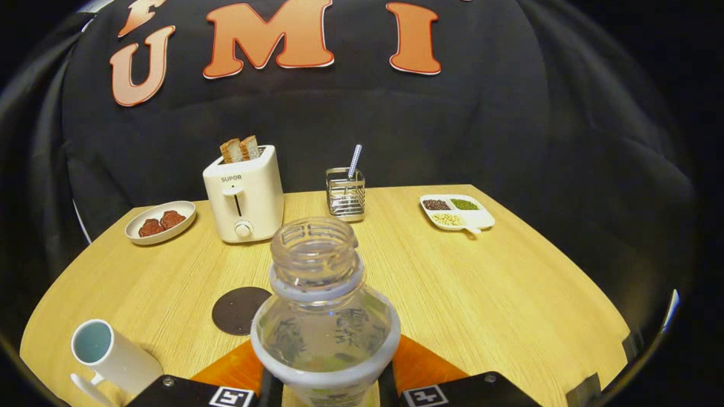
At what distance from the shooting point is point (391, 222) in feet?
1.739

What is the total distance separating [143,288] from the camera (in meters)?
0.261

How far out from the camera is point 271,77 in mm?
547

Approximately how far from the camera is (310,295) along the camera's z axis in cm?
7.5

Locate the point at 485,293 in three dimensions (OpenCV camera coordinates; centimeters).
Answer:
(18.0, 14.0, 30.4)

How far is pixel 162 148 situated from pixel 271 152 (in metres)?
0.453

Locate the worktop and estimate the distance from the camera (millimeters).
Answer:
(485, 300), 291 millimeters

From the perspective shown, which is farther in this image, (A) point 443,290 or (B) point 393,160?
(B) point 393,160

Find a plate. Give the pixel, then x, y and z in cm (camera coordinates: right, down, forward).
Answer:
(161, 222), at (-47.4, 4.1, 46.0)

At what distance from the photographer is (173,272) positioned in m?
0.316

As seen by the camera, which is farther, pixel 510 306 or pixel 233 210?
pixel 233 210

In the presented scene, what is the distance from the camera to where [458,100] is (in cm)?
64.3

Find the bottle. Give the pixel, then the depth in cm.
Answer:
[324, 330], 7.9 cm

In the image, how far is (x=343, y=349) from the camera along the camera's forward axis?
0.256 feet

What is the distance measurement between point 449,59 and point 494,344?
2.509 ft

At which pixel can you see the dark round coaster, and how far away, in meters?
(238,310), 0.256 meters

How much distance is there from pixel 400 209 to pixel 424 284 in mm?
295

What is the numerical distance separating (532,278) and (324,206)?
1.587ft

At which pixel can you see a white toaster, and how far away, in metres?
[243,194], 0.386 metres

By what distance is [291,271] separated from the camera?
7.5 cm

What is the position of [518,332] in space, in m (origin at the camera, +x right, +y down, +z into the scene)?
(0.201, 0.171, 0.225)

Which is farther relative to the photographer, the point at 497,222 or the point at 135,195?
the point at 135,195

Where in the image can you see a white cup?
(110, 359)
